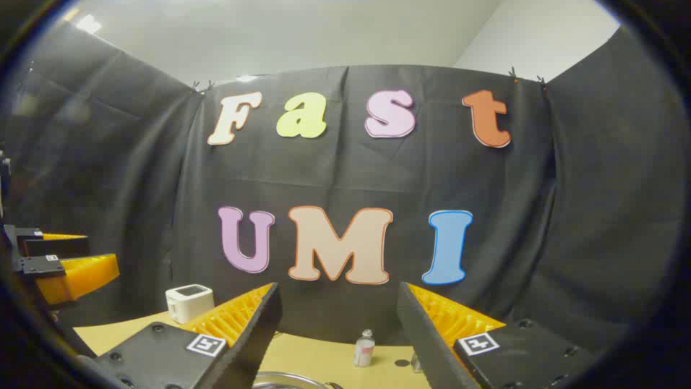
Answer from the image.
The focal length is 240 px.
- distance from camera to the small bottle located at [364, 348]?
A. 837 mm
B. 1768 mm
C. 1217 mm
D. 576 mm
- D
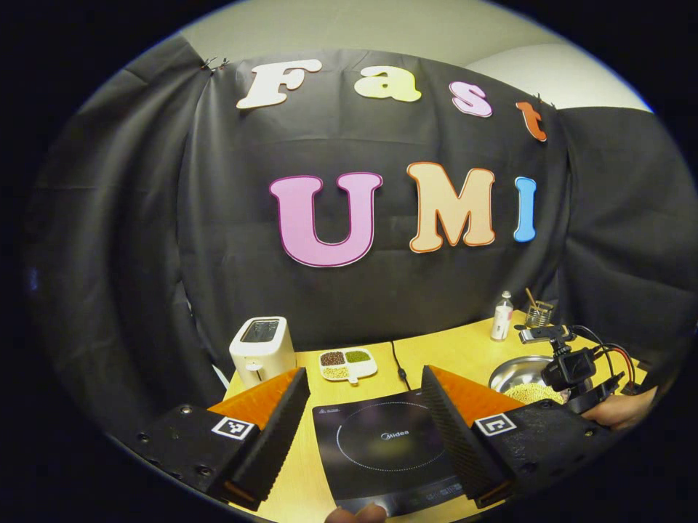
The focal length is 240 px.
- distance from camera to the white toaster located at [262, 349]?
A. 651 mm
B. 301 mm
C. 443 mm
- C
